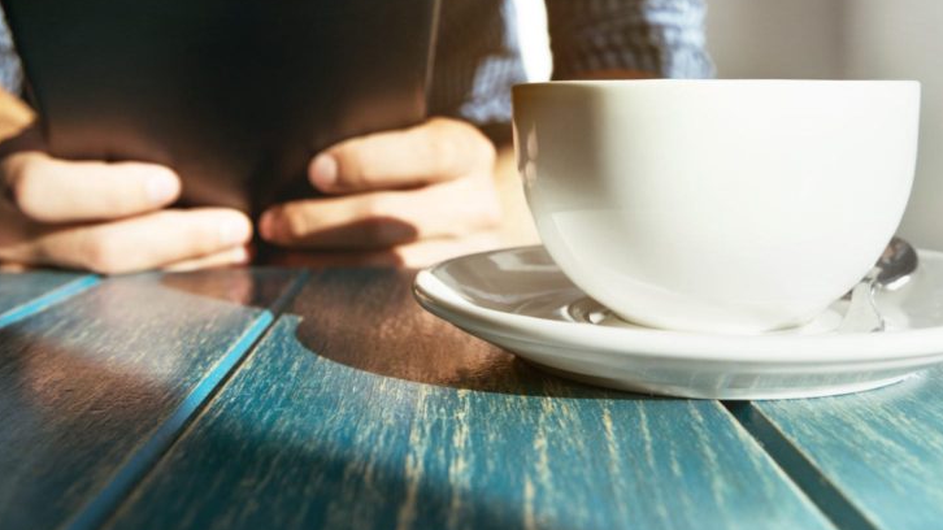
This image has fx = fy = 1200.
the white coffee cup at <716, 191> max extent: 93mm
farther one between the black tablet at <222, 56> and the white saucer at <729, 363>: the black tablet
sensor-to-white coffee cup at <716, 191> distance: 285mm
